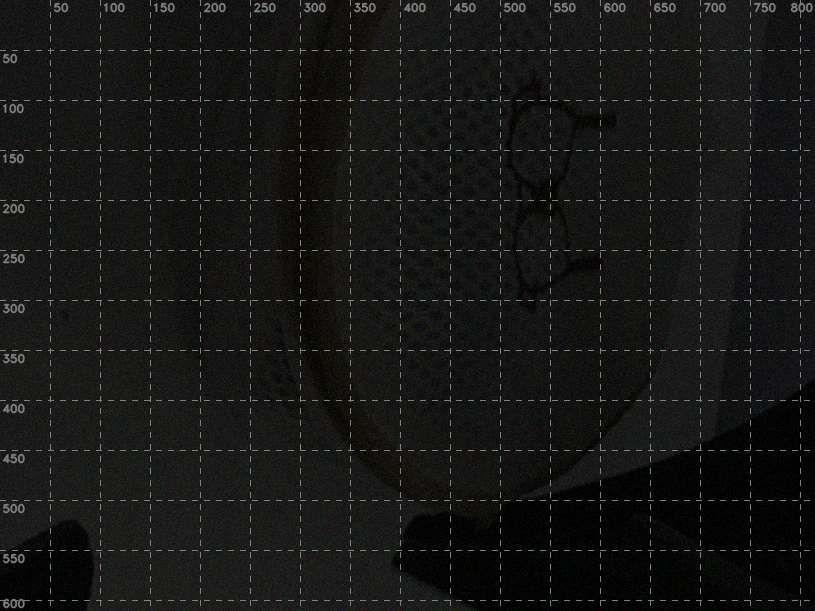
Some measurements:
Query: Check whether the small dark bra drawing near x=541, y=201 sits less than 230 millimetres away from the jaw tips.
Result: Yes.
